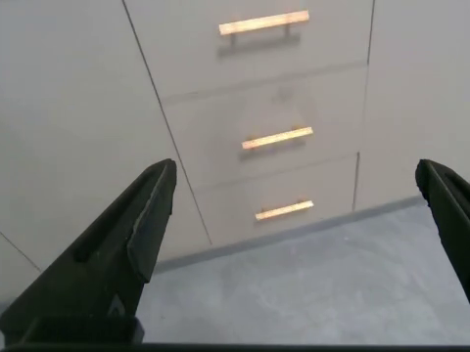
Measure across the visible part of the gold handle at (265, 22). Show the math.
Real span ≈ 15.7 cm
Opposite edges: (219, 30), (309, 15)
Span in pixels = √((309 - 219)² + (30 - 15)²) = 91 px
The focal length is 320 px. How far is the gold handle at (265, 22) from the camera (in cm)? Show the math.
Distance = focal length × real span / span in pixels = 320 × 15.7 / 91 = 55.2 cm
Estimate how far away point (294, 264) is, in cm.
90.8
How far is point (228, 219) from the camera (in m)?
0.86
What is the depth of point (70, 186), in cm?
66.4
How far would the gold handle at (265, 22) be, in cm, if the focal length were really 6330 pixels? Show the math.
Distance = focal length × real span / span in pixels = 6330 × 15.7 / 91 = 1092.1 cm
